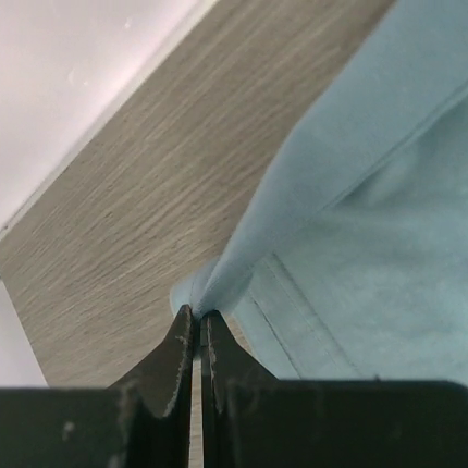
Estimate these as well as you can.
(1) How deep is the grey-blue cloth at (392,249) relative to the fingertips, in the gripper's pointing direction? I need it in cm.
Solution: 3.4
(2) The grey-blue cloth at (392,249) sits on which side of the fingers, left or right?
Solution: right
